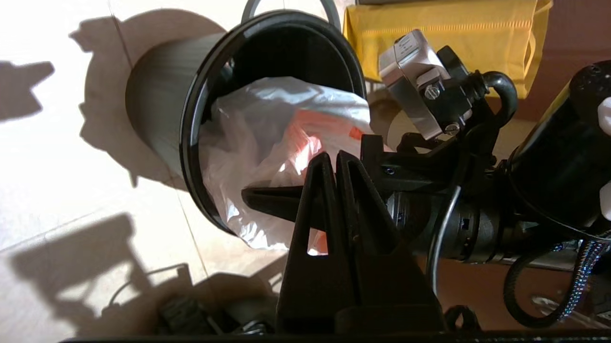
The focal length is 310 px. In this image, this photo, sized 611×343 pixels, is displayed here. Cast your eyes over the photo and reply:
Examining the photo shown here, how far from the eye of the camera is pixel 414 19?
0.530 m

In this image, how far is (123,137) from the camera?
46.8 centimetres

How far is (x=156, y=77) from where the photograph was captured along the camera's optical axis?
37.4 centimetres

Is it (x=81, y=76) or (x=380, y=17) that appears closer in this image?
(x=81, y=76)

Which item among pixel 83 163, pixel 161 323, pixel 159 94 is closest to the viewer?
pixel 159 94

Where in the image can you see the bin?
(191, 119)

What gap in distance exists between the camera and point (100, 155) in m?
0.453

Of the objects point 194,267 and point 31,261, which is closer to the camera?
point 31,261

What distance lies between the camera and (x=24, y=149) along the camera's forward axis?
39.3 centimetres

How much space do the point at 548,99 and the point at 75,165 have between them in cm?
101.9

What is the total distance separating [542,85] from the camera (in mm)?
790

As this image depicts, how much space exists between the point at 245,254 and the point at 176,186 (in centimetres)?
23.2

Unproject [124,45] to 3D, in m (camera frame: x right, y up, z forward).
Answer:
(-0.260, 0.185, 0.442)

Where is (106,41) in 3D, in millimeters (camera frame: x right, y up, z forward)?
(-276, 183, 427)

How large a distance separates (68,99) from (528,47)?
66.6cm

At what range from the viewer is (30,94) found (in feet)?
1.262

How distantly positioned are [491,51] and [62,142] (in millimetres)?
643

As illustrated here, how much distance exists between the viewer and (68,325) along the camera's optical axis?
478mm
